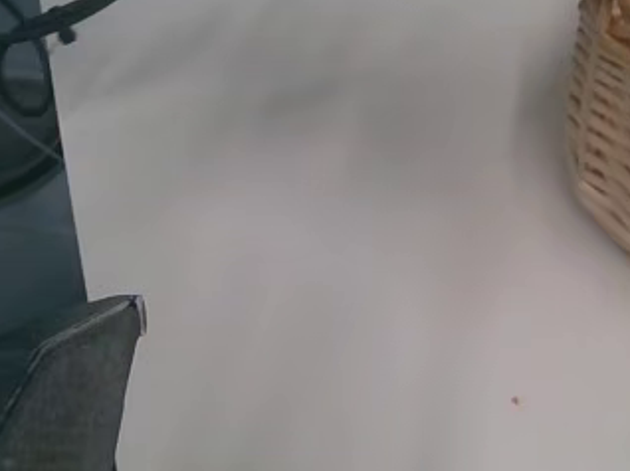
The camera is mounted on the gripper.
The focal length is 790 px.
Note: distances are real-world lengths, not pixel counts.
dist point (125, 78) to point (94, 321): 38.0 cm
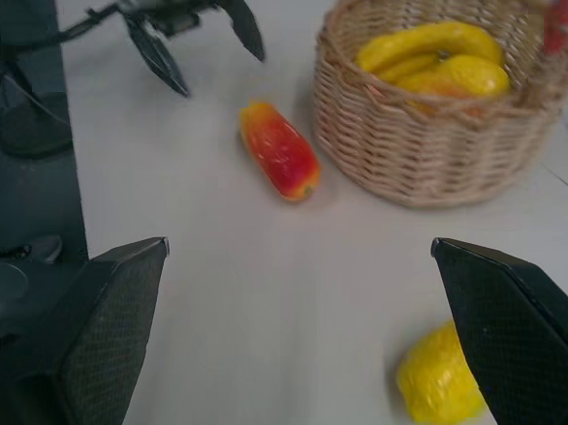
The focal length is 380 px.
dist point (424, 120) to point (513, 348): 20.3 cm
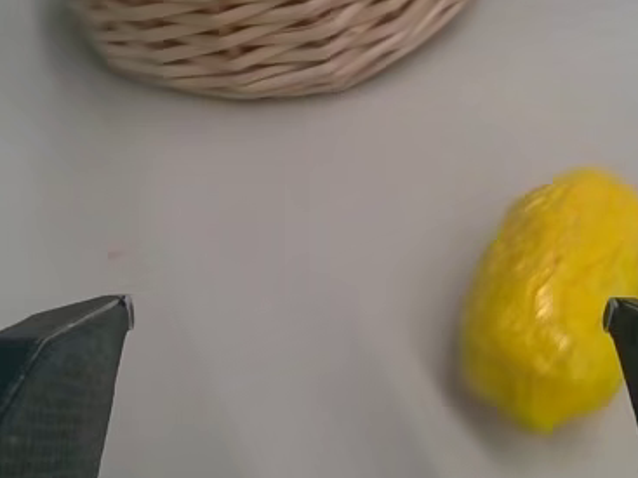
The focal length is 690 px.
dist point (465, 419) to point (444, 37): 17.7 cm
